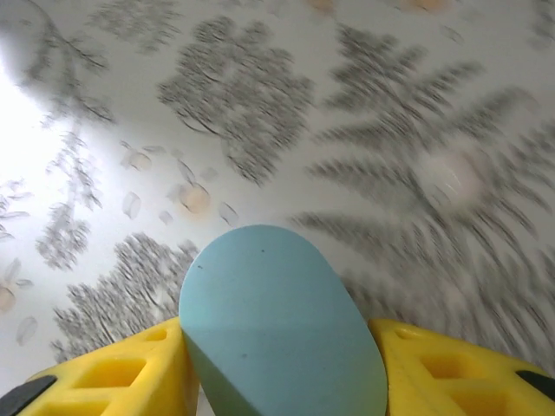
**Quick one: depth of the case @ (277,320)? A rough figure will do.**
Approx. 82 millimetres.

**Quick one: depth of the surface at (325,236)? A rough figure will do.**
Approx. 110 millimetres.

**Quick one: depth of the surface at (468,315)? A rough figure will do.**
Approx. 99 millimetres.

**Quick one: depth of the surface at (525,191)? A rough figure will do.**
Approx. 109 millimetres.

**Quick one: depth of the surface at (382,145)? A rough figure will do.**
Approx. 118 millimetres.

